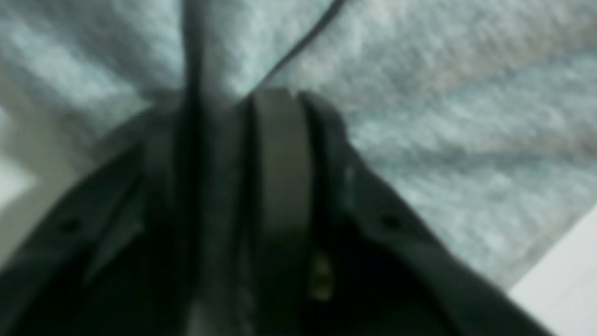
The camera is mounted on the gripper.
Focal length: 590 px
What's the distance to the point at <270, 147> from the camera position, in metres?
0.091 m

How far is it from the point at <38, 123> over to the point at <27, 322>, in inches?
2.1 in

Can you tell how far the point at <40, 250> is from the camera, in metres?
0.073 m

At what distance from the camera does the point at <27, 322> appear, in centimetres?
6.4 cm

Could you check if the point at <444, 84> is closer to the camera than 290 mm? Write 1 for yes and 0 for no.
1

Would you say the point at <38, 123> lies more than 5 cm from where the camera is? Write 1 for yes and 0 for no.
1

